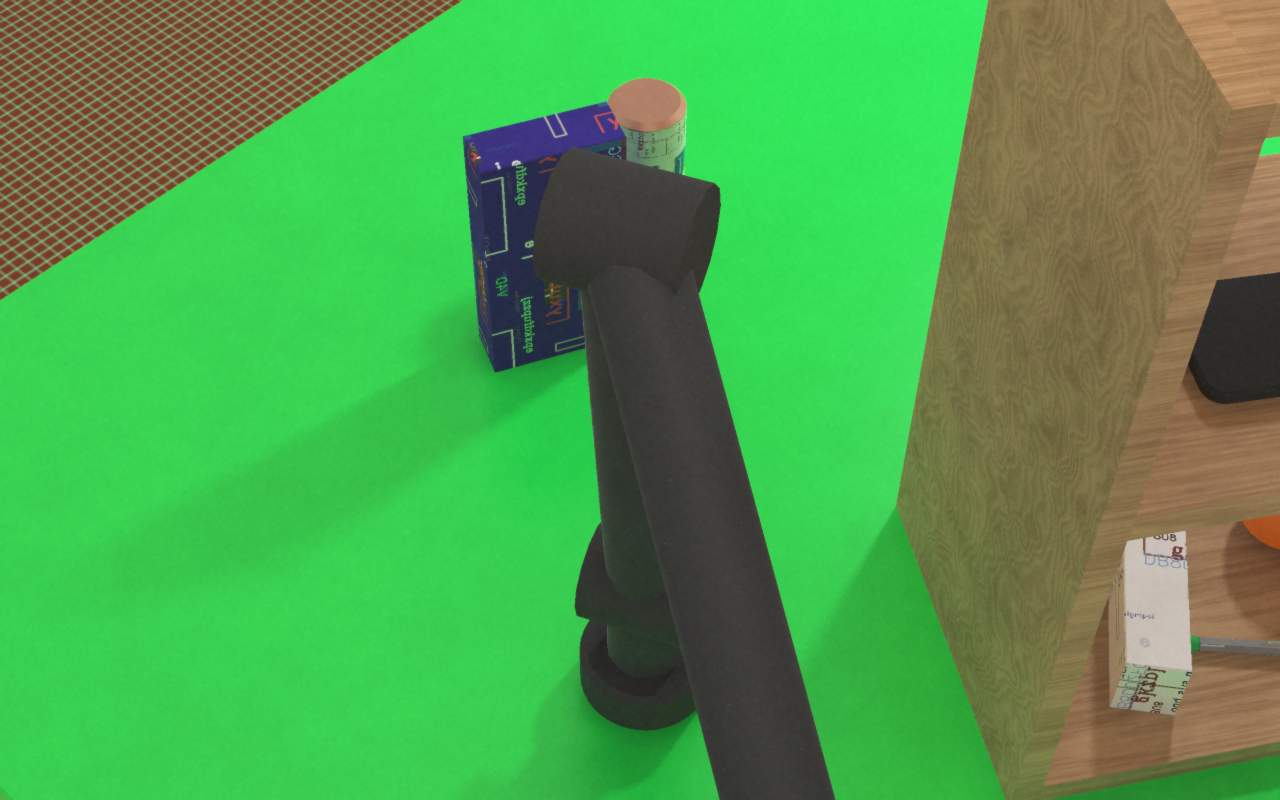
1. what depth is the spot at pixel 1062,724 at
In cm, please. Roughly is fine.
103 centimetres.
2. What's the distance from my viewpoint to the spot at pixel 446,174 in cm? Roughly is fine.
143 centimetres.
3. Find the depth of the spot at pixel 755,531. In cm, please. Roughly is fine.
78 centimetres.
